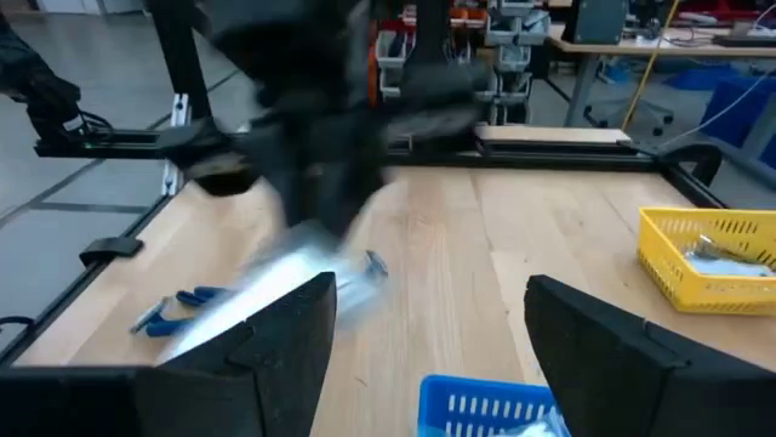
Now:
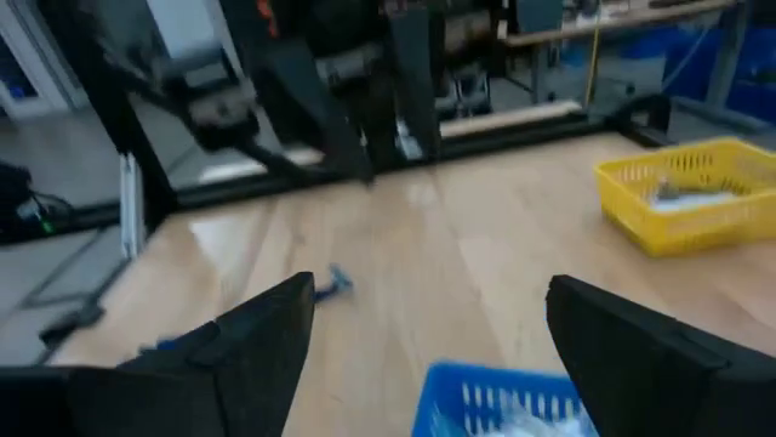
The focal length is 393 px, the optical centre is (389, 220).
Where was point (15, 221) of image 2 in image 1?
[58, 131]
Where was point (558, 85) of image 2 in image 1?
[597, 100]
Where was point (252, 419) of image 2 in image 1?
on the gripper
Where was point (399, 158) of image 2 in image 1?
[443, 154]
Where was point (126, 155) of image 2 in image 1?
[181, 96]
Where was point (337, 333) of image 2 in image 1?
[367, 318]
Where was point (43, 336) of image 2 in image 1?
[82, 256]
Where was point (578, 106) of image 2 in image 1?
[628, 138]
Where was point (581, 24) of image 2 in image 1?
[639, 45]
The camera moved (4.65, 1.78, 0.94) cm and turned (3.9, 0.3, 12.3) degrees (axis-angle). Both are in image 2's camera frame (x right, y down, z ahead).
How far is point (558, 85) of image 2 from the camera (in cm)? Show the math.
Match in image 1: (597, 100)
Lens distortion: small
Without the rotation = (597, 100) rotated by (-3.9, -0.3, -12.3) degrees = (563, 89)
Shift in x = 563 - 558 = 5 px, too small to triangulate
Depth ≈ 333.9 cm
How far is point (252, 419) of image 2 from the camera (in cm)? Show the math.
Match in image 1: it moves with the camera, so can't triangulate
Depth ≈ 7.0 cm
